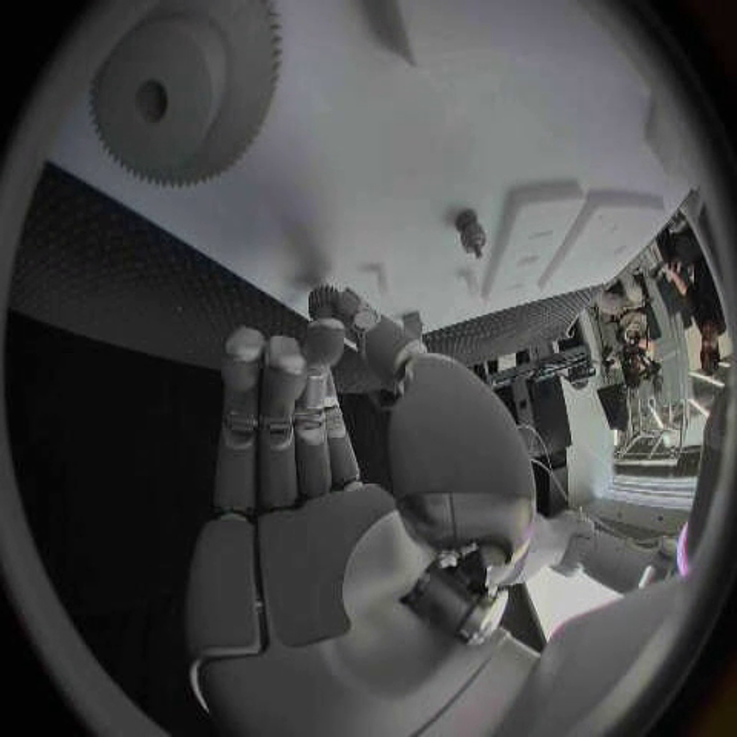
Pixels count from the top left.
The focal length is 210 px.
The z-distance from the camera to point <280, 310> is 16.1 centimeters.
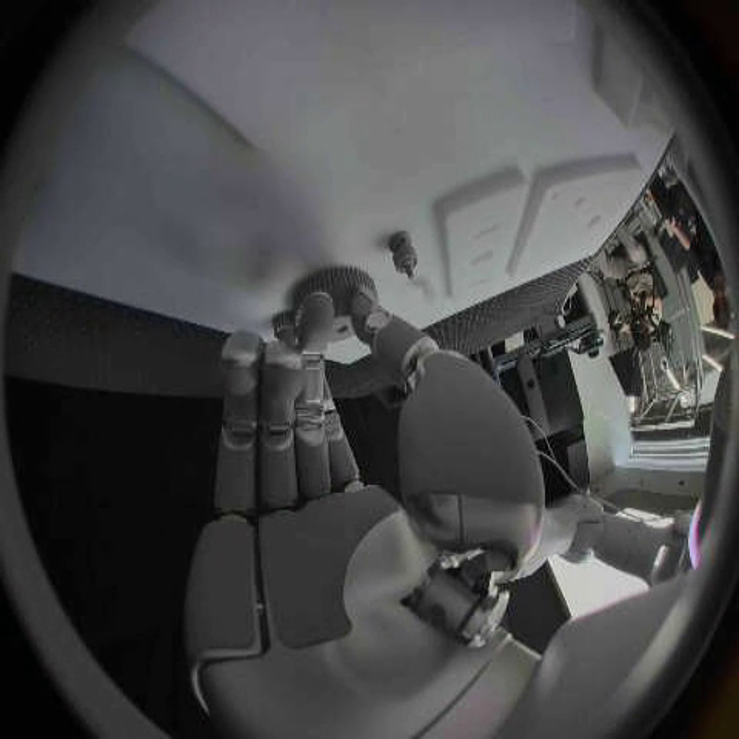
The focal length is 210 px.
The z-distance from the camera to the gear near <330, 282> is 11.8 centimeters.
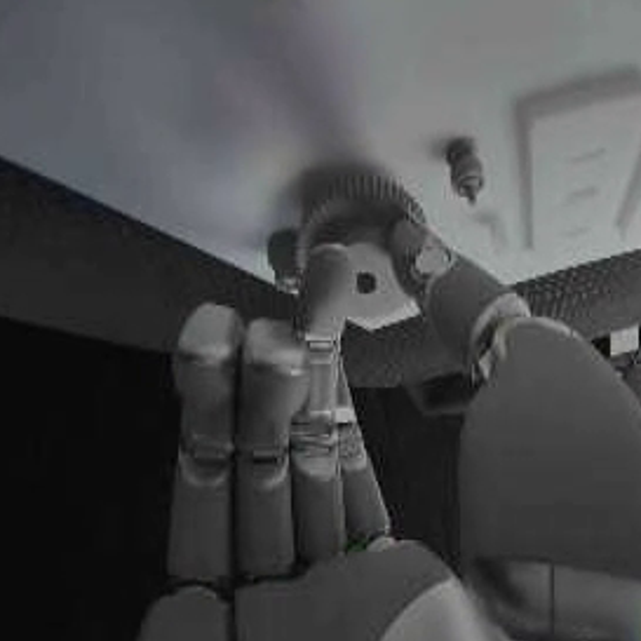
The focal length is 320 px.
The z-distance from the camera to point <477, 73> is 8.3 centimeters.
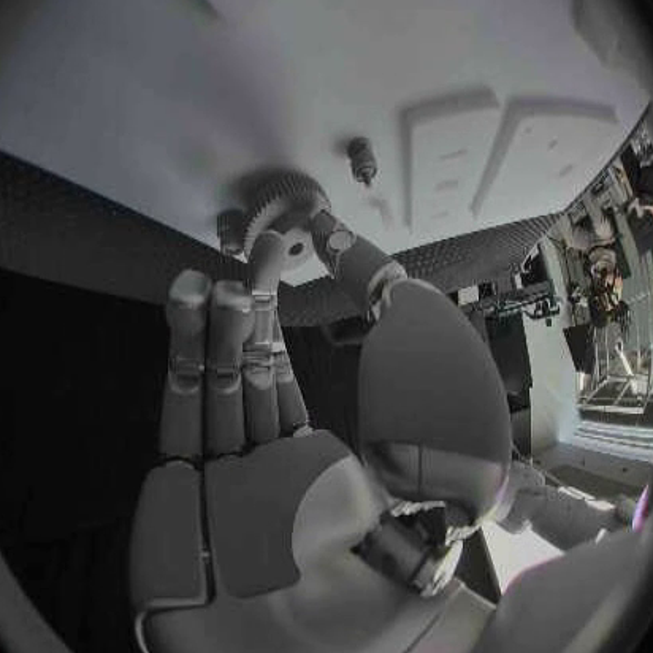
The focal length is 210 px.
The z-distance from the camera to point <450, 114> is 7.2 centimeters.
